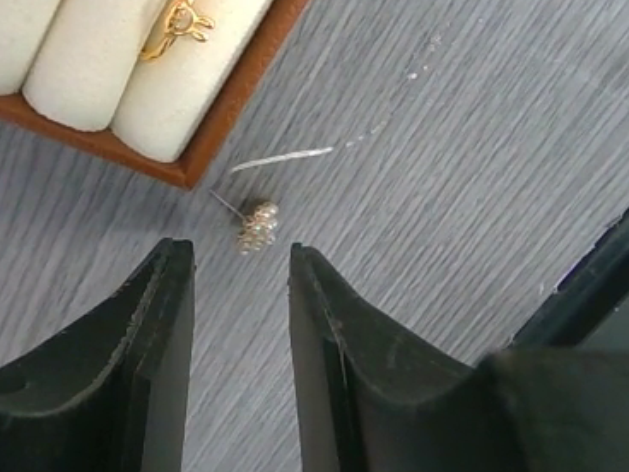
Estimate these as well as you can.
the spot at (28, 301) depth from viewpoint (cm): 16.0
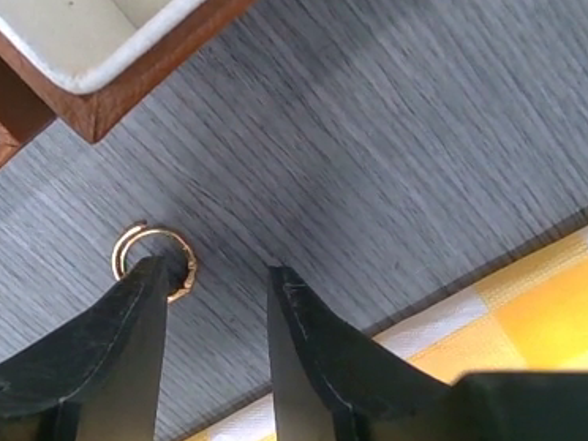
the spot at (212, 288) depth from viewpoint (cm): 15.4
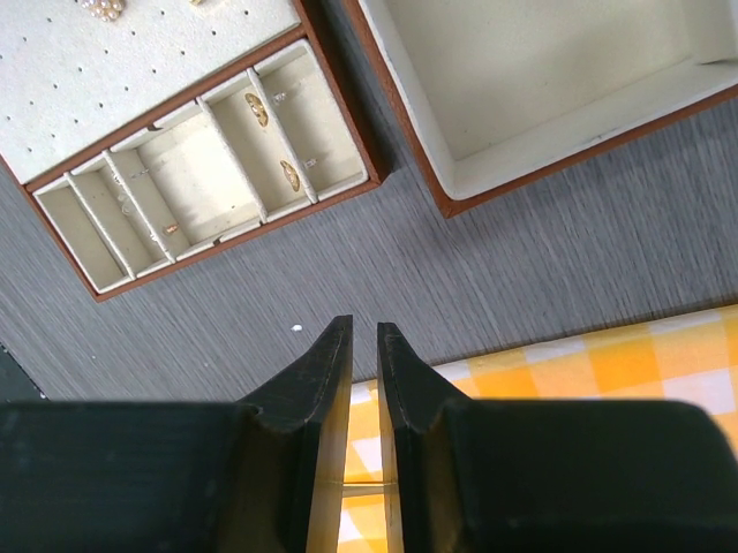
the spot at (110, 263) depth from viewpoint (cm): 22.3
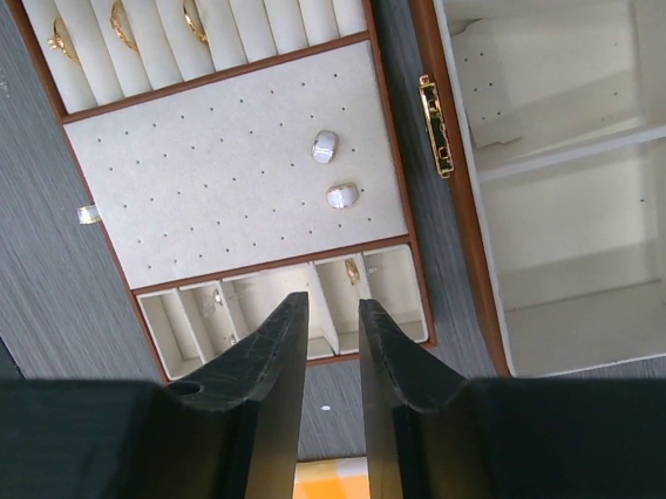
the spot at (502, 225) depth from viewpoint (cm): 22.8
